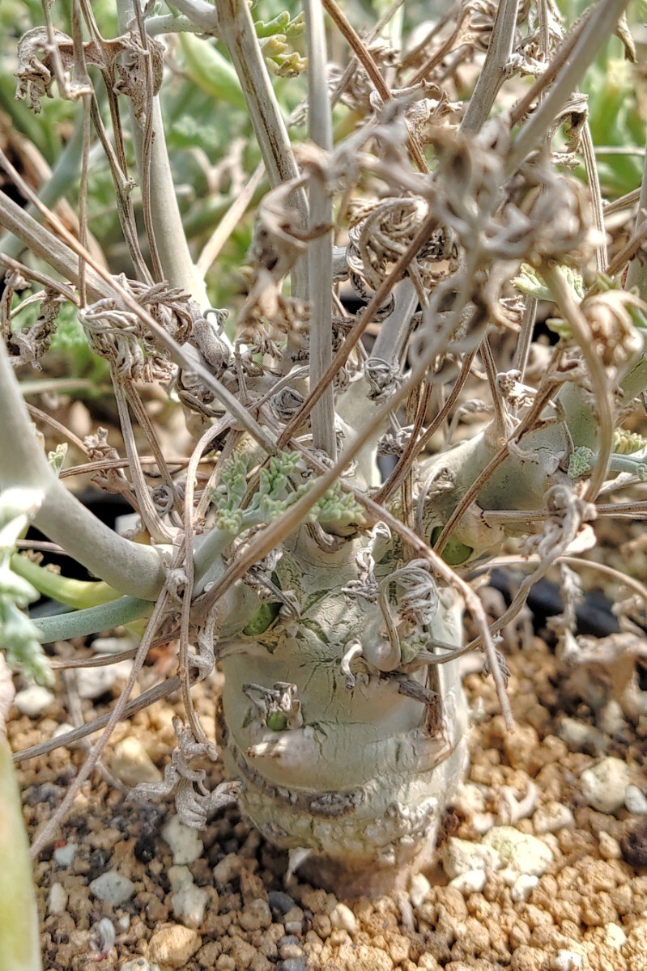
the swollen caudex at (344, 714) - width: 3.2 centimeters
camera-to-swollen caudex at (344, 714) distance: 16.0 centimeters
